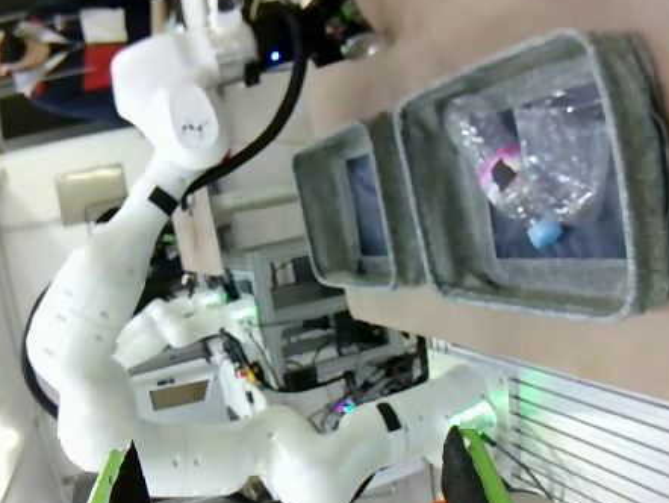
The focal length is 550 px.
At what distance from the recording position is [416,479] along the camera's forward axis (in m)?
2.92

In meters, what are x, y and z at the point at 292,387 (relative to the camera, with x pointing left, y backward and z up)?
(0.176, -2.352, -0.586)

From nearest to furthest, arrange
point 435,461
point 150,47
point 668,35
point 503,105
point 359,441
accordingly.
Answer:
1. point 668,35
2. point 503,105
3. point 150,47
4. point 359,441
5. point 435,461

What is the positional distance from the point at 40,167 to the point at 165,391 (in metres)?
3.50

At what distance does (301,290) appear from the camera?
246.6 centimetres

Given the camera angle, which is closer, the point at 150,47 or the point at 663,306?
the point at 663,306

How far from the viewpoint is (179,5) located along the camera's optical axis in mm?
1929

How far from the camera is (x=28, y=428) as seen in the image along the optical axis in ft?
14.51

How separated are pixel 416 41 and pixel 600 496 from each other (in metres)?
0.67

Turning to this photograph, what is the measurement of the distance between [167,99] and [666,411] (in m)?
0.70

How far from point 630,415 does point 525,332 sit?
20.3 centimetres

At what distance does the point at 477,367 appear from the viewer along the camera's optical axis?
93.1 cm

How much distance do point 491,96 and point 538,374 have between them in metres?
0.44

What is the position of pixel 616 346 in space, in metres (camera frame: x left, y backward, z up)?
(-0.267, -0.472, -0.082)

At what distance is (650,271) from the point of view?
0.37 meters

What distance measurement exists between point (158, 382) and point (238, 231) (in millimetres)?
1202

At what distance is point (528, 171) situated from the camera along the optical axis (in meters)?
0.48

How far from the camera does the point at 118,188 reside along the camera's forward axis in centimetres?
571.3

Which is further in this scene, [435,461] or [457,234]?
[435,461]

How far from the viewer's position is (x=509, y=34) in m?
0.52

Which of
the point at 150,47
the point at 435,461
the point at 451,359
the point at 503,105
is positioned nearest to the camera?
the point at 503,105

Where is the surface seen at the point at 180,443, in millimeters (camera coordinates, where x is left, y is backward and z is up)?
(202, -688, -254)

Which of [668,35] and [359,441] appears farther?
[359,441]
